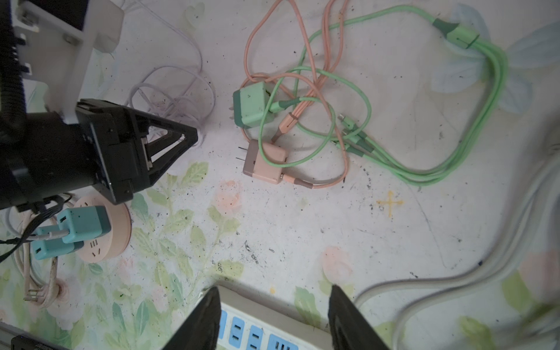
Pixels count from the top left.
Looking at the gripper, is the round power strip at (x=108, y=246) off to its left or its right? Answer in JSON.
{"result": "left"}
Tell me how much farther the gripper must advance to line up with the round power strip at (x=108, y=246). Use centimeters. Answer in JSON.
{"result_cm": 16.1}
